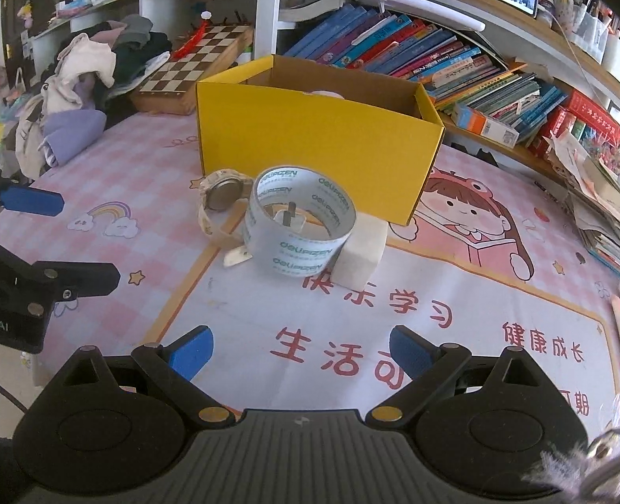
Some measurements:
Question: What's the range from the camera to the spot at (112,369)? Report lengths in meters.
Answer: 0.067 m.

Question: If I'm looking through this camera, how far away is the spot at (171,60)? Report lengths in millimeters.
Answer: 476 mm.

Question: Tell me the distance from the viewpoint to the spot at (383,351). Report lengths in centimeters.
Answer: 20.5 cm.

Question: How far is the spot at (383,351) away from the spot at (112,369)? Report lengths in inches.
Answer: 7.2 in.

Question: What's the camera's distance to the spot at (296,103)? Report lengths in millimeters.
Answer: 239 mm.

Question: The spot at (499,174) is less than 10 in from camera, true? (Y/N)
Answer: N.

